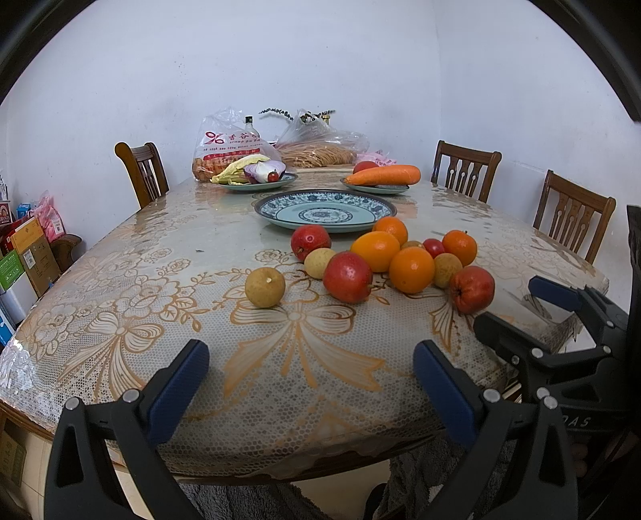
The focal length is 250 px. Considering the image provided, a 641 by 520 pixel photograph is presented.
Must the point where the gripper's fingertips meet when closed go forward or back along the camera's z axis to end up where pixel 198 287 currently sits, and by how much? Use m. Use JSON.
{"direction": "forward", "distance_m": 0.040}

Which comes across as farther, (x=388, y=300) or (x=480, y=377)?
(x=388, y=300)

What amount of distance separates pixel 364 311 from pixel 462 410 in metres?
0.095

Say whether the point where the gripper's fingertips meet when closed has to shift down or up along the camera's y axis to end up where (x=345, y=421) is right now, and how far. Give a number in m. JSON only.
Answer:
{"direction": "down", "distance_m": 0.026}

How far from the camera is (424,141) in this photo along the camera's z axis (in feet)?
4.426

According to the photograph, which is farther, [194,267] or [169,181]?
[169,181]

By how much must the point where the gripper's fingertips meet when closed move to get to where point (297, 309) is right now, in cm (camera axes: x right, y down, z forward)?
(-0.8, -1.2, 1.9)

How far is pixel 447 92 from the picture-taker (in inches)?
43.86

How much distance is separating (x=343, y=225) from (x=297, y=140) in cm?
75.0

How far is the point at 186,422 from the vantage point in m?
0.081

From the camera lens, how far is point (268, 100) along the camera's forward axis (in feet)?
3.437

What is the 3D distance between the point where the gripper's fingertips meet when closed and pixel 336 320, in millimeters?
21

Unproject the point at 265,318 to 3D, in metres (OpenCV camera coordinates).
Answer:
(-0.026, 0.027, 0.143)

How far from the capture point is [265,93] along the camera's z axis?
1023 mm

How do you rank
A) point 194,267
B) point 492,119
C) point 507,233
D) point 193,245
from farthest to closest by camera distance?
point 492,119 → point 507,233 → point 193,245 → point 194,267

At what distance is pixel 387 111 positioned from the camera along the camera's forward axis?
1.207 meters

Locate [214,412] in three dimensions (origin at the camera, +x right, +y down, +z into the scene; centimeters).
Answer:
(-4.1, 6.0, 8.7)

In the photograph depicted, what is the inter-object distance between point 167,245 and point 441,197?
535mm

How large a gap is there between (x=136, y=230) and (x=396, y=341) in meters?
0.370

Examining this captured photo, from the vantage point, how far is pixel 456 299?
0.451 feet

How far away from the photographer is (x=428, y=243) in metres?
0.192

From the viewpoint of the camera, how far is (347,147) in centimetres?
80.4

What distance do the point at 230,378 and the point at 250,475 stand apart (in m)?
0.048

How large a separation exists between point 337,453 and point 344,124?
1475mm

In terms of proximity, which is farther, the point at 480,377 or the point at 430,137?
the point at 430,137

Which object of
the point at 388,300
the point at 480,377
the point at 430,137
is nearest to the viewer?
the point at 480,377

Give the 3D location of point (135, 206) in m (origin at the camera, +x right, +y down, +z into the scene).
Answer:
(-1.022, -0.392, 1.133)
